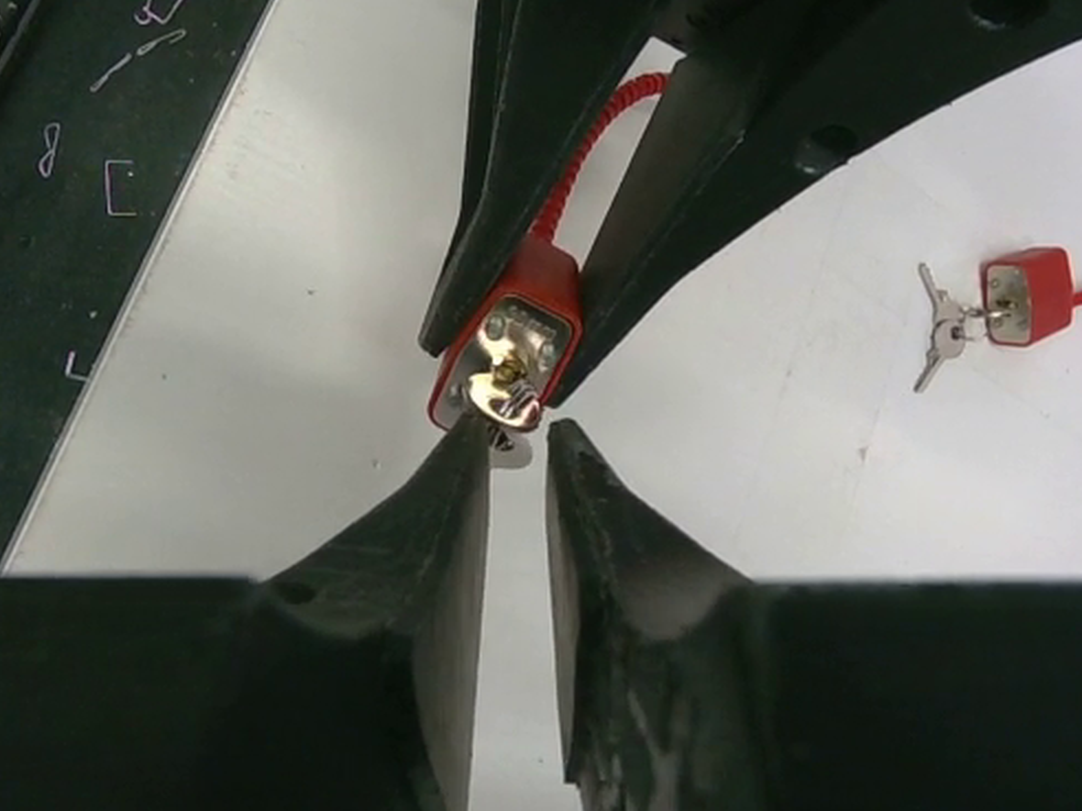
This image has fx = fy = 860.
The range from the camera to the small red lock seen at column 1028, row 289 is 0.321 metres.
In reality, the small red lock seen at column 1028, row 289 is 0.035 metres wide.
